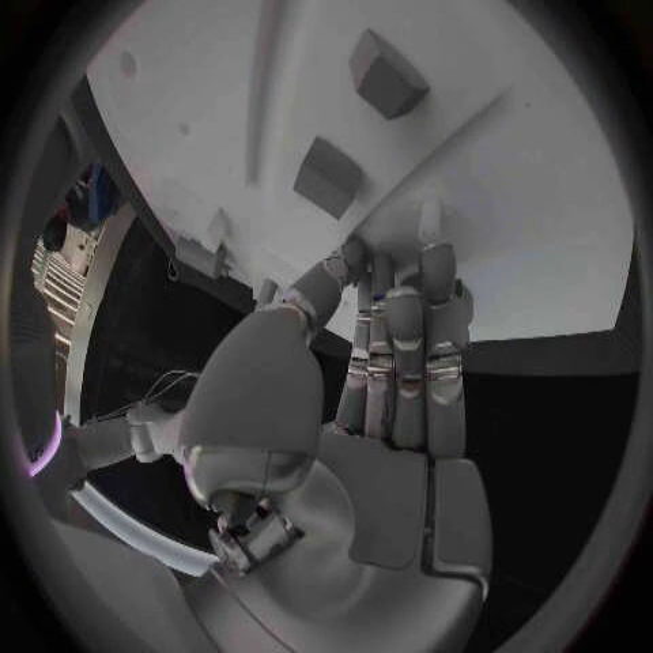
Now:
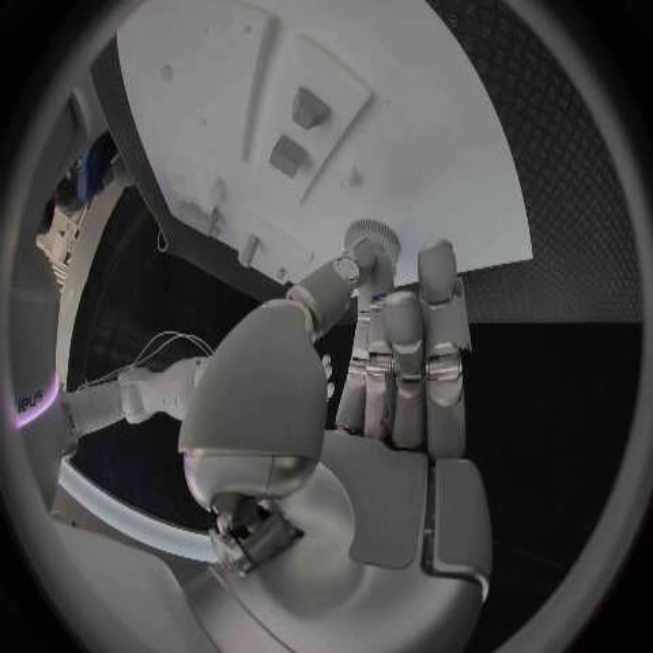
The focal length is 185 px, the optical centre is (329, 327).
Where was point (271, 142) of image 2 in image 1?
[297, 153]
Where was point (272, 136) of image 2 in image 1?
[299, 144]
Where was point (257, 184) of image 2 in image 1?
[274, 218]
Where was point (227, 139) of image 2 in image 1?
[223, 152]
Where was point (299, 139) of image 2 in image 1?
[351, 146]
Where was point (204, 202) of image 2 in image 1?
[205, 238]
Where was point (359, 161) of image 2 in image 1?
[450, 195]
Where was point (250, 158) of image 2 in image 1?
[262, 180]
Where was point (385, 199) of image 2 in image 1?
[473, 254]
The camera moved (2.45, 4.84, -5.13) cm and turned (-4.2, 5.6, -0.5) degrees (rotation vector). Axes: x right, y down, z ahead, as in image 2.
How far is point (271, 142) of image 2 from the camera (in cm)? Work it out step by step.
Match in image 1: (297, 153)
Lens distortion: too large to triangulate
Depth ≈ 11.0 cm
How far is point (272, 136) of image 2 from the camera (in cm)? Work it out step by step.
Match in image 1: (299, 144)
Lens distortion: too large to triangulate
Depth ≈ 10.5 cm
